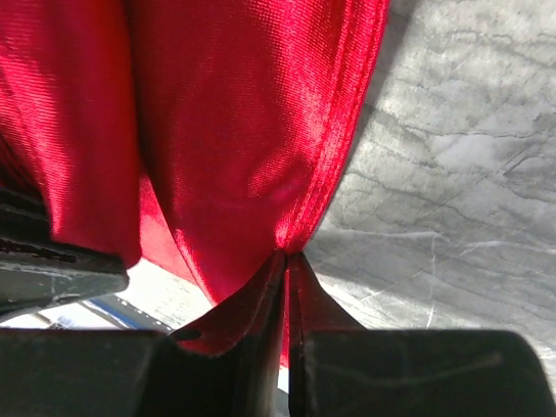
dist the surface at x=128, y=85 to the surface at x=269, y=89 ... 0.036 meters
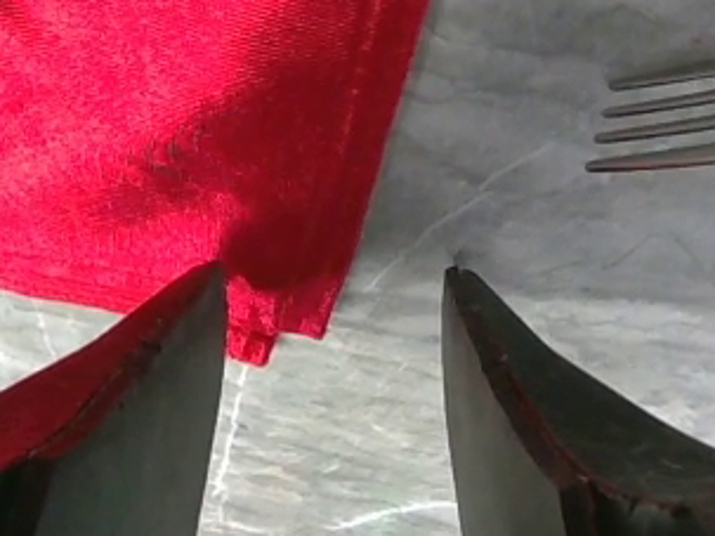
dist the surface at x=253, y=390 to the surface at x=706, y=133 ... 0.117 meters
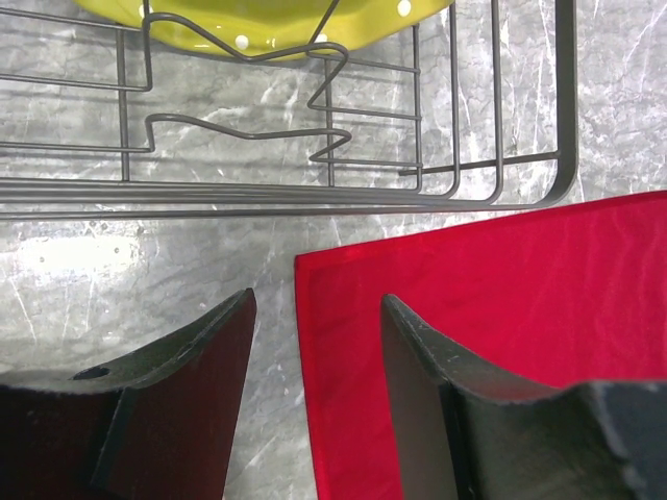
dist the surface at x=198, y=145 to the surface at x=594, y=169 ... 0.329 meters
